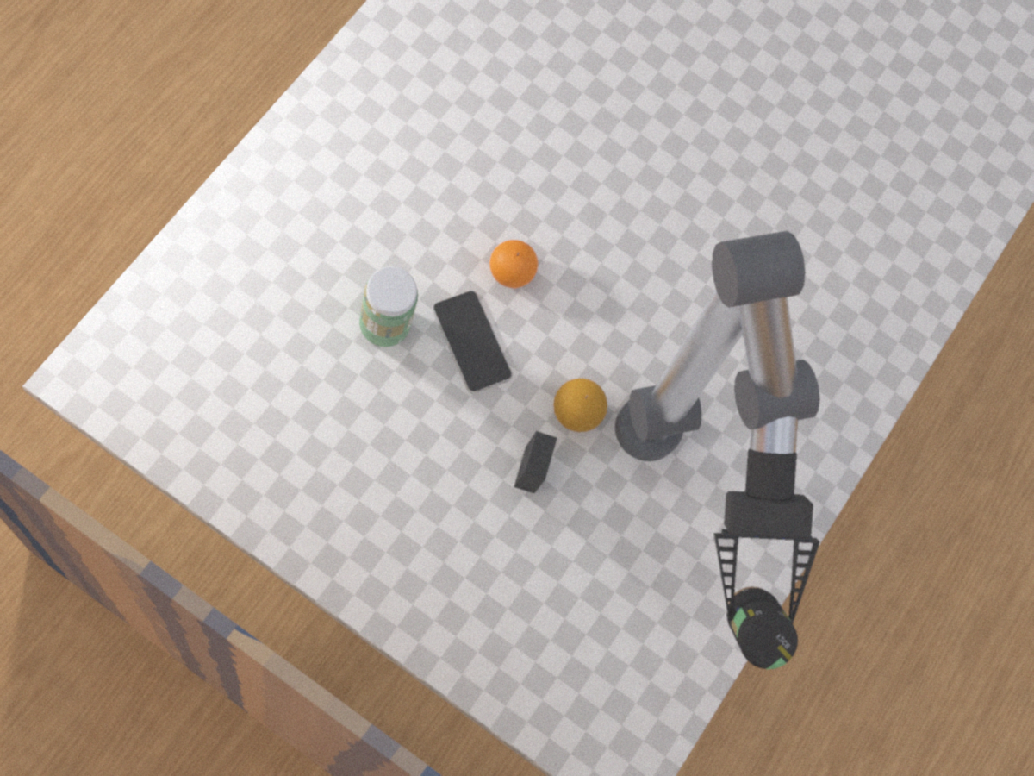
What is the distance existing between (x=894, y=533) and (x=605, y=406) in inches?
42.61

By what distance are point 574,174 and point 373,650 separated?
99.8 centimetres

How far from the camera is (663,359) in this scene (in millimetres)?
2201

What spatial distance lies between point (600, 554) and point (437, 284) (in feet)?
1.556

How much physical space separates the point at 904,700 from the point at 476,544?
3.885 ft

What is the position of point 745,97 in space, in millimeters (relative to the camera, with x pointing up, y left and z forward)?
(477, -375, 2359)

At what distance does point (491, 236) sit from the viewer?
221.4 cm

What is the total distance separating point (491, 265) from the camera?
2.156 m

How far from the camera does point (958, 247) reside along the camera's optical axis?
2341 millimetres

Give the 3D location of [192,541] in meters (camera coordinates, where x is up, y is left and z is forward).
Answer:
(-0.289, 0.609, 2.700)

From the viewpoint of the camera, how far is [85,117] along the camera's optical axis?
9.552 feet

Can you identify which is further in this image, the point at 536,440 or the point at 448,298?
the point at 448,298

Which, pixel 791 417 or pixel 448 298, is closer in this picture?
pixel 791 417

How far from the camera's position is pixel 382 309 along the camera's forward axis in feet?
6.555

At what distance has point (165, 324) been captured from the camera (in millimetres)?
2091

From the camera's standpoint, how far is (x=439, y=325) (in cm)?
215.1

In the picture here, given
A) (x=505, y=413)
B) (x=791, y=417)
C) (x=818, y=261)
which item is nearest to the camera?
(x=791, y=417)

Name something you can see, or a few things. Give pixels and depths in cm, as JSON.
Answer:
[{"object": "phone", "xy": [471, 341], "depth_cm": 215.1}, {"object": "box", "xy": [535, 462], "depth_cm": 202.3}]
